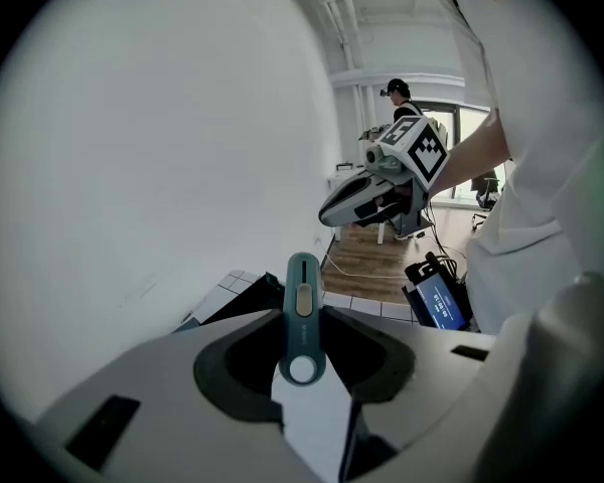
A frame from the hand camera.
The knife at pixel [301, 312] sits 0.101 metres from the camera.
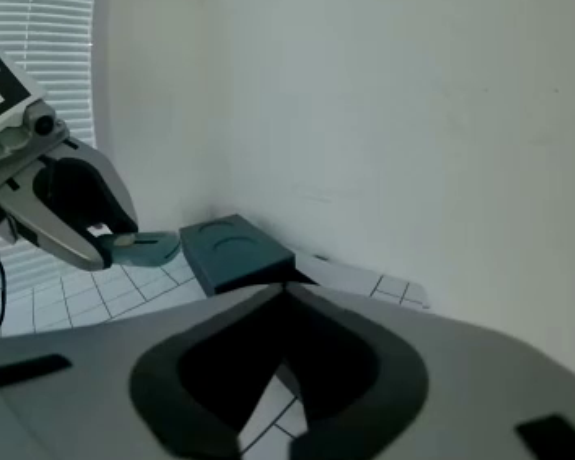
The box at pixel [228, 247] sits 0.454 metres from the camera.
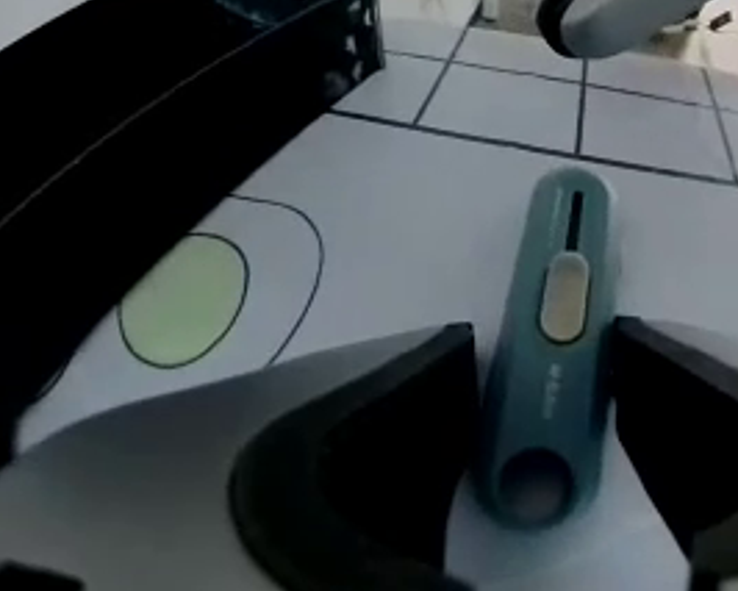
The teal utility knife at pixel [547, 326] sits 0.103 metres from the camera.
